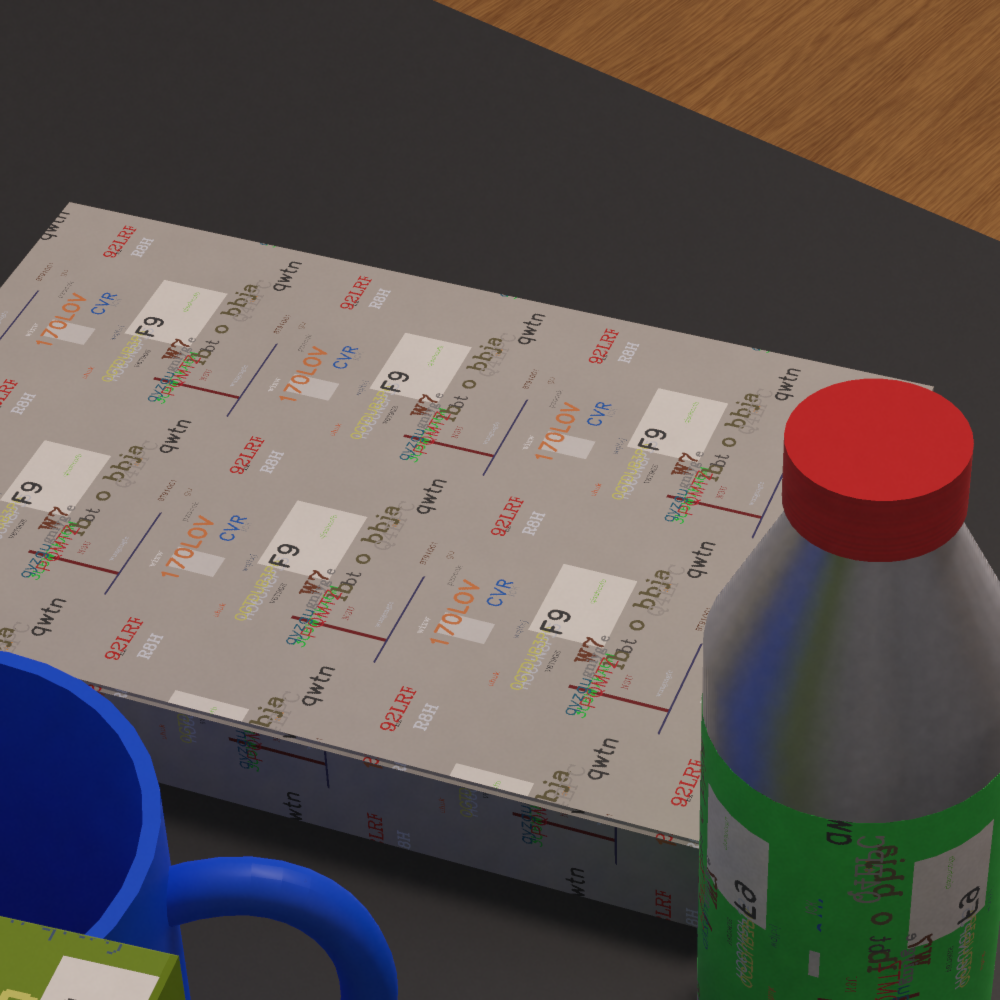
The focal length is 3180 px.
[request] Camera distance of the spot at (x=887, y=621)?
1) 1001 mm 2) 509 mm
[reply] 2)
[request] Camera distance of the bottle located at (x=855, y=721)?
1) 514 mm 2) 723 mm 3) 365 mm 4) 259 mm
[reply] 1)
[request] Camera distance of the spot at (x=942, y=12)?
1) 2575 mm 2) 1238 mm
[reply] 1)
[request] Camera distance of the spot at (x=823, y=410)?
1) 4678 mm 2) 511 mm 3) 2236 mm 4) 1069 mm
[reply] 2)
